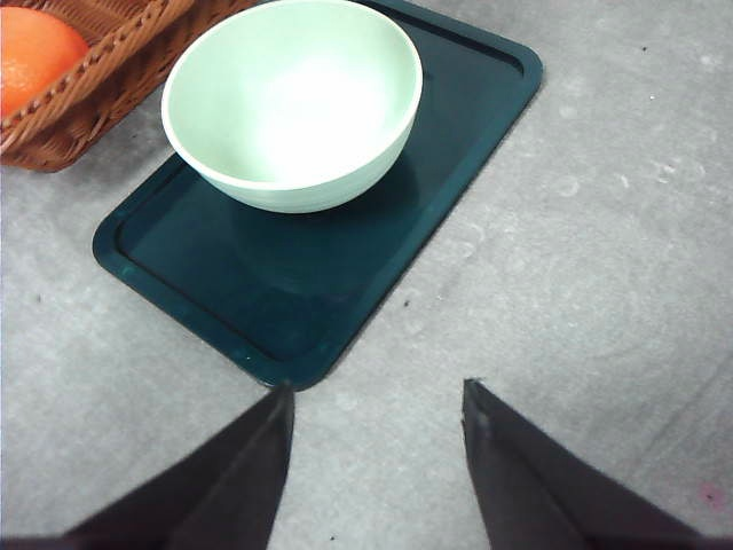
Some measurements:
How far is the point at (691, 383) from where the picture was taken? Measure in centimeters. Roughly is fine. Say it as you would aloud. twenty-four centimetres
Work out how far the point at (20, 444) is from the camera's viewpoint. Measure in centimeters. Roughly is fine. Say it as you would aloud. twenty-five centimetres
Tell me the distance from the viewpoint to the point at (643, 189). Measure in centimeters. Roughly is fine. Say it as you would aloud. twenty-nine centimetres
